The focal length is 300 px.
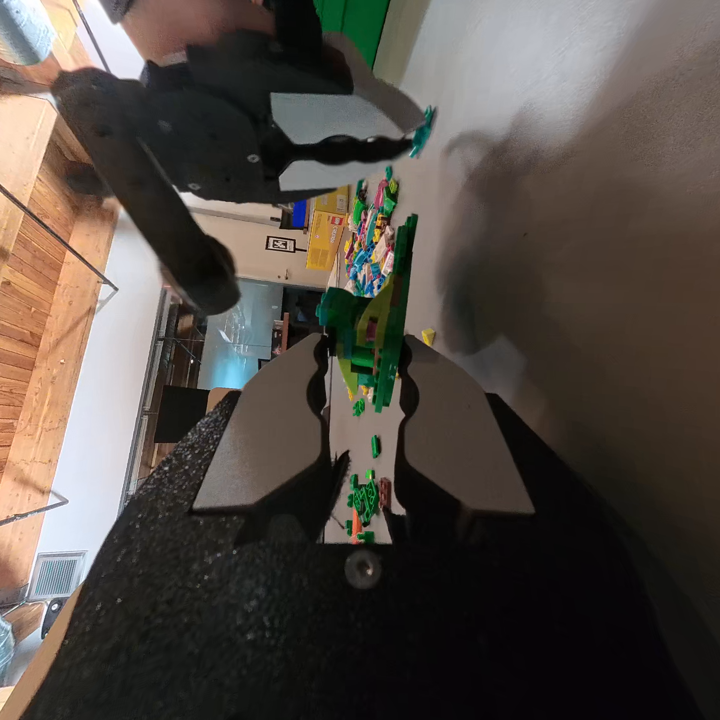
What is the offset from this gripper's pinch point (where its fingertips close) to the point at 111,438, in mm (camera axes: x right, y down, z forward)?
(-2769, 886, 3228)

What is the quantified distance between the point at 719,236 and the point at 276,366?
4.53 inches

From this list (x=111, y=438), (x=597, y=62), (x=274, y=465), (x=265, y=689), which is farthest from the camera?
(x=111, y=438)

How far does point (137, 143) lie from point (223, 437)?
0.148 meters

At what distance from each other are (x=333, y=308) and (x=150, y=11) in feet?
0.526

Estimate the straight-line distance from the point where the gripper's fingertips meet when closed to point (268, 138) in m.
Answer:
0.136

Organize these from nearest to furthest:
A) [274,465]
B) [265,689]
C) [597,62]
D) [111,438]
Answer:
[265,689] < [274,465] < [597,62] < [111,438]

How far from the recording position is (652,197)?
75mm

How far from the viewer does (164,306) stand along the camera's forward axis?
3883 mm

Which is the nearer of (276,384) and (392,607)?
(392,607)

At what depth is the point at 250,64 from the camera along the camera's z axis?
0.422ft

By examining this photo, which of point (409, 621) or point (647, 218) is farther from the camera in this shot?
point (647, 218)

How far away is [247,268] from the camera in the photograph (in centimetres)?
425.8

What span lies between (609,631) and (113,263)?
16.540 ft

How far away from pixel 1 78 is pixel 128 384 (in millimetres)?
2928

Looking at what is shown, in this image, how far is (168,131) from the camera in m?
0.146

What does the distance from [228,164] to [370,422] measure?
232mm

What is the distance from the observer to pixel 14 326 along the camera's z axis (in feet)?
9.773

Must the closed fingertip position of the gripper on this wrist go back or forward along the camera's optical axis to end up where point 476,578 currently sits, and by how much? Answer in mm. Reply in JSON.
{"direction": "back", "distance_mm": 95}

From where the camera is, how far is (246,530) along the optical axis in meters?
0.061

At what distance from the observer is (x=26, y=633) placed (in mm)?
2693

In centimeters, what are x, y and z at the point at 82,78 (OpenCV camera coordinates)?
(-12.4, -12.6, 13.5)

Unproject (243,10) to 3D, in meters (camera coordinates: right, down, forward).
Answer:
(-0.053, -0.158, 0.137)

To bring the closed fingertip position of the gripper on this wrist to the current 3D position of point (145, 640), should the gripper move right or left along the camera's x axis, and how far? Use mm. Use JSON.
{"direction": "left", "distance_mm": 30}

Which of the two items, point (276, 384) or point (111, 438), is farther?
point (111, 438)

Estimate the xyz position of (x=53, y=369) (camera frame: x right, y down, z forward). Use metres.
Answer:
(-3.350, 0.104, 3.297)

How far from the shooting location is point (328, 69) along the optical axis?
142 millimetres
